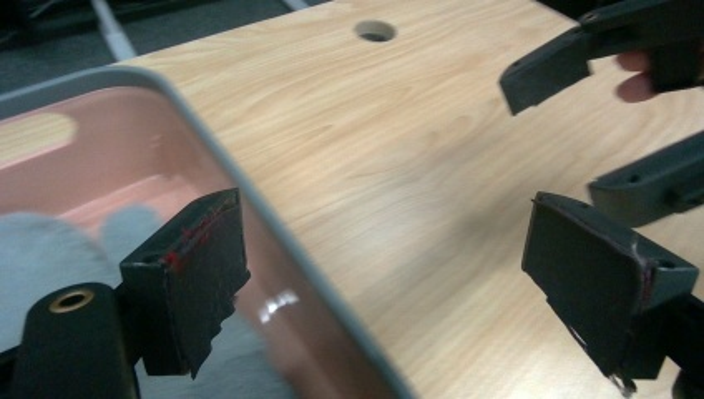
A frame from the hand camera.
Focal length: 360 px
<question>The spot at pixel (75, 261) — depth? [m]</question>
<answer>0.20 metres</answer>
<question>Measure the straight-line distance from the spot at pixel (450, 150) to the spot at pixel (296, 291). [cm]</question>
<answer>21 centimetres</answer>
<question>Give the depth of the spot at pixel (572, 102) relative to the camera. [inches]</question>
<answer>15 inches</answer>
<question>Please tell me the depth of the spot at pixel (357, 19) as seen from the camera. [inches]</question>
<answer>17 inches</answer>
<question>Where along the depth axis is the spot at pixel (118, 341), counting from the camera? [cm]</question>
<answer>6 centimetres</answer>
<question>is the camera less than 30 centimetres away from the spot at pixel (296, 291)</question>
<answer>yes</answer>
